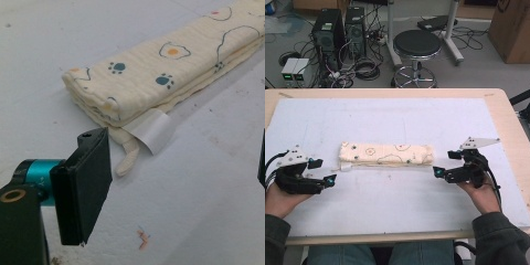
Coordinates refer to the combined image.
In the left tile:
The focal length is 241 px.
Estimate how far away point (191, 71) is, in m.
0.206
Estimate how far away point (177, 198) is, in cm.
16.2
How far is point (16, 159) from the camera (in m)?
0.169
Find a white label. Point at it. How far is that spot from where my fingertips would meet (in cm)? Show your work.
Where the fingertips would meet: at (182, 148), depth ≈ 11.4 cm
White label: at (154, 131), depth ≈ 18.0 cm
Ahead = object depth − fingertip depth = 18.0 − 11.4 = 6.6 cm
Right of the fingertips ≈ -1.6 cm
Down from the fingertips ≈ -0.8 cm
Straight-line distance = √(ahead² + right² + down²) = √(6.6² + (-1.6)² + (-0.8)²) = 6.8 cm
